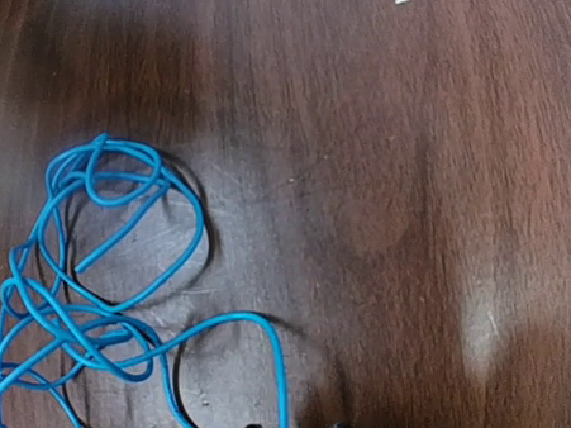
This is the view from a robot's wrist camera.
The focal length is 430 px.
- Any table in view? True or false?
- true
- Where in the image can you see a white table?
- This photo doesn't show any white table.
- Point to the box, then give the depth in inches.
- I'd need a view that shows the box, and this one doesn't.
- Along the camera's optical axis, how much farther is the spot at pixel (289, 170) than the spot at pixel (517, 326)?
- 0.9 inches
- i need the depth for the spot at pixel (252, 256)
- 4.5 inches
